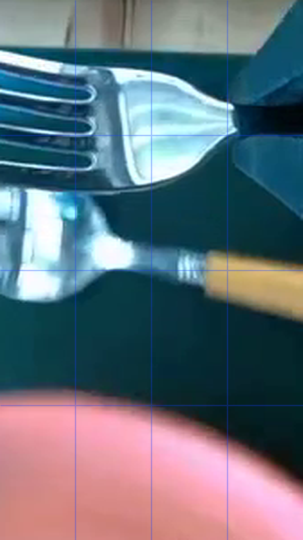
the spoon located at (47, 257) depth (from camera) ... 8.2 inches
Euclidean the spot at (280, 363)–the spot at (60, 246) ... 3.3 inches
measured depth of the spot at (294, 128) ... 3.5 inches
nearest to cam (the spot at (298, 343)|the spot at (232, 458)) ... the spot at (232, 458)
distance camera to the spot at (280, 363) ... 7.6 inches
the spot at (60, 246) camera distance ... 8.1 inches
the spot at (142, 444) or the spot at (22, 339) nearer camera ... the spot at (142, 444)
